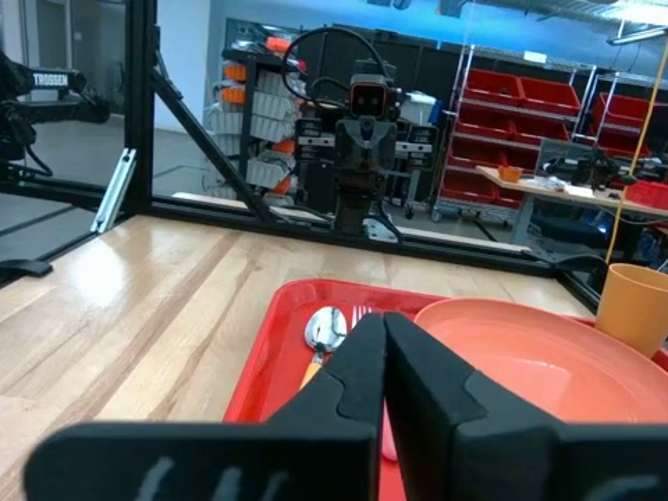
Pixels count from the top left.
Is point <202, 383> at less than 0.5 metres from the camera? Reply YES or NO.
YES

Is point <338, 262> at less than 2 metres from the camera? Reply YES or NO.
YES

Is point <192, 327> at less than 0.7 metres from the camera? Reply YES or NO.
YES

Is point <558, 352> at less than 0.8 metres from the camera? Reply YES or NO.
YES

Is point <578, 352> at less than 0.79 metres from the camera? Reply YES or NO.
YES

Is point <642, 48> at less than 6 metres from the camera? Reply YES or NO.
YES

